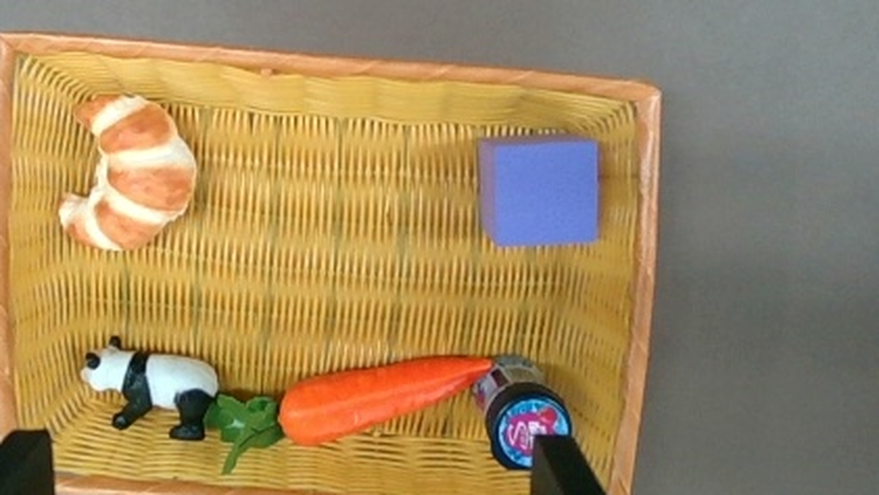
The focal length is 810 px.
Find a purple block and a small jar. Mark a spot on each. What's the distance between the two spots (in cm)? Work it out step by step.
Purple block: pixel (537, 178), depth: about 47.1 cm
Small jar: pixel (514, 397), depth: about 47.2 cm
Gap in the image plane: about 12.9 cm
Depth gap = 47.2 - 47.1 = 0.1 cm
Straight-line distance = sqrt(gap in the image plane^2 + depth gap^2) = sqrt(12.9^2 + 0.1^2) = 12.9 cm
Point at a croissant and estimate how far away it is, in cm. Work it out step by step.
Pixel: (138, 197)
Edge pixels: (118, 250), (143, 99)
Apparent size = sqrt((143 - 118)^2 + (250 - 99)^2) = 153 px
Actual size: about 9.5 cm
Depth = focal length * actual size / apparent size = 810 * 9.5 / 153 = 50.3 cm
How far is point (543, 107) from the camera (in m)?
0.495
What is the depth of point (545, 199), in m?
0.472
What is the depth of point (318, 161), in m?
0.537
